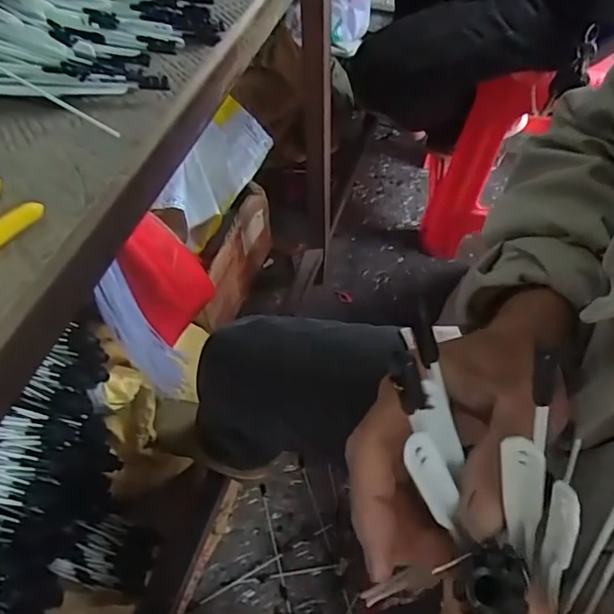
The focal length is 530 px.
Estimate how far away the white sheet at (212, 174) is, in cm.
107.7
